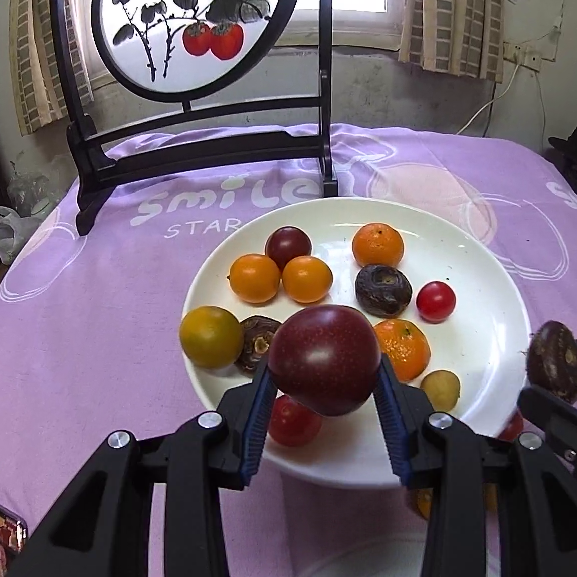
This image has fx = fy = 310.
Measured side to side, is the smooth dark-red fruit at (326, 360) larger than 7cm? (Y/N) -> N
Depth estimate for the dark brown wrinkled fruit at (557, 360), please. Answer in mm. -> 103
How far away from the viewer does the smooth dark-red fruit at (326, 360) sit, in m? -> 0.094
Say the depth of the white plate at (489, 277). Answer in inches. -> 9.5
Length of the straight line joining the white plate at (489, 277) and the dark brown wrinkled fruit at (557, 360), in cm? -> 15.0
